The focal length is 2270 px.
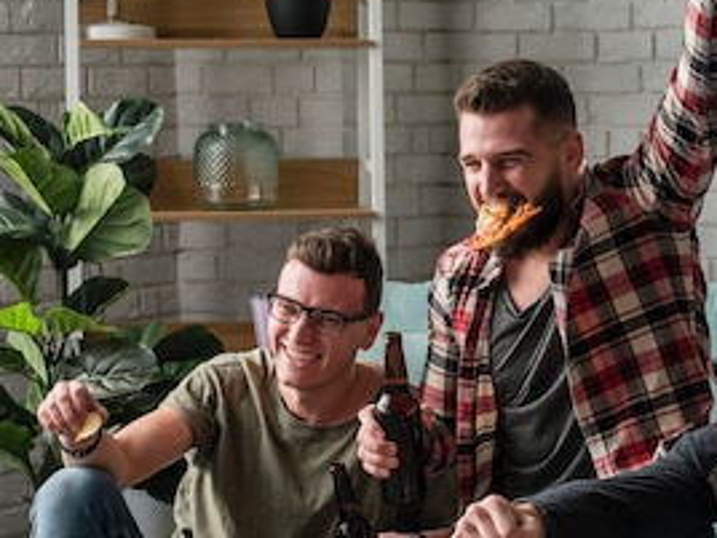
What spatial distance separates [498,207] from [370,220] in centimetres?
184

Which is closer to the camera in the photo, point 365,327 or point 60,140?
point 365,327

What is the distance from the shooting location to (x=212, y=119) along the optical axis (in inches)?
237

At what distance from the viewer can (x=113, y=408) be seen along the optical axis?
15.1ft

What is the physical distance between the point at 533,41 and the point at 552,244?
2.44m

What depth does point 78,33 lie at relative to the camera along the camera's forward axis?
5428mm

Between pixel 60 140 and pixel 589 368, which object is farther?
pixel 60 140

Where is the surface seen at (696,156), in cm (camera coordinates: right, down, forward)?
(55, -18, 368)

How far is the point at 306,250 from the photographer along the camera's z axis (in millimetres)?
3748

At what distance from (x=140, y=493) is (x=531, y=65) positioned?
54.7 inches

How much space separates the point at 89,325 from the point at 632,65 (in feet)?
6.53

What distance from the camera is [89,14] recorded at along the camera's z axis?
5457 millimetres

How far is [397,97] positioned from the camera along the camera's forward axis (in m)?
6.14

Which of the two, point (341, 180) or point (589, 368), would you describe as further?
point (341, 180)

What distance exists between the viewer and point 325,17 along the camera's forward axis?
5.34m

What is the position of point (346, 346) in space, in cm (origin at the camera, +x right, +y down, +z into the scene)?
(-2, 13, 379)

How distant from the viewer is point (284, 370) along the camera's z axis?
12.5 ft

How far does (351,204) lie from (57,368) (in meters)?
1.07

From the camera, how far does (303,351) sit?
12.3 feet

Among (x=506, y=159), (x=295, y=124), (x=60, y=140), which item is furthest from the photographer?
(x=295, y=124)

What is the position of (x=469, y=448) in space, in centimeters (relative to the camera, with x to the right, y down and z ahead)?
(19, 30, 380)

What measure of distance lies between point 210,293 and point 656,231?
97.3 inches

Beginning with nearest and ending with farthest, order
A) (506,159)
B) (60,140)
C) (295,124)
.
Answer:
1. (506,159)
2. (60,140)
3. (295,124)
